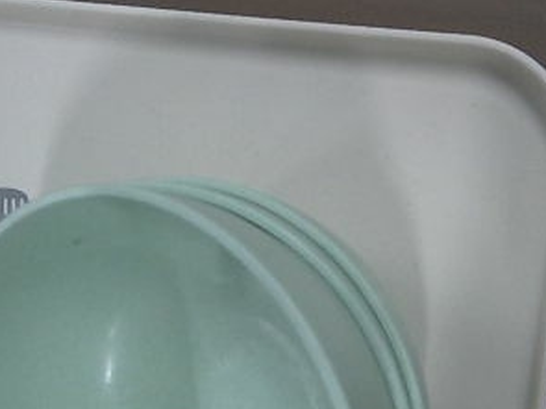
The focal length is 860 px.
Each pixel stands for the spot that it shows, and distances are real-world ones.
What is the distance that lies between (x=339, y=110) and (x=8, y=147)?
13.3 cm

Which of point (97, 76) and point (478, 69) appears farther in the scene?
point (97, 76)

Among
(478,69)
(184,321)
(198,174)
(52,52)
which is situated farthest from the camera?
(52,52)

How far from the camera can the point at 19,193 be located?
0.323m

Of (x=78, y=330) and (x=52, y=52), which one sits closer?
(x=78, y=330)

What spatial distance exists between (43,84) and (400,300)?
15.3cm

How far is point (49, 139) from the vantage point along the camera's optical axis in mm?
316

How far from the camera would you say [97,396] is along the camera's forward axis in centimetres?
27.1

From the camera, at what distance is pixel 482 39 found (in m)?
0.240

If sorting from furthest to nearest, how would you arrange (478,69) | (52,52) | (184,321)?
(52,52)
(184,321)
(478,69)

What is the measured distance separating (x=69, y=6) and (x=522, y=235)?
0.174m

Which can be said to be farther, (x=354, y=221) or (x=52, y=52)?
(x=52, y=52)

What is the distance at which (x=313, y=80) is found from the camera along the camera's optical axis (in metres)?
0.272

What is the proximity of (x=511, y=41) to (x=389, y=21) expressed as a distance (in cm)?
3.8

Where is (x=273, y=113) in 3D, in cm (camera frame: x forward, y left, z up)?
(27.8, 0.0, 3.0)

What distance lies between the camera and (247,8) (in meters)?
0.282

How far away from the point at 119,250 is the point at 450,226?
0.099 m

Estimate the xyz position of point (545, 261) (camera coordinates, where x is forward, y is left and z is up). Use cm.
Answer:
(24.6, -7.8, -1.6)

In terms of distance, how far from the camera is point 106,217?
9.67 inches

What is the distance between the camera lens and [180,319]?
268mm

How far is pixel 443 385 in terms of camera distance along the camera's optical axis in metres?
0.261

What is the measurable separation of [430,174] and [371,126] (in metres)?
0.024

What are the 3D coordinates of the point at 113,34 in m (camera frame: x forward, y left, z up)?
(0.302, 0.057, 0.061)
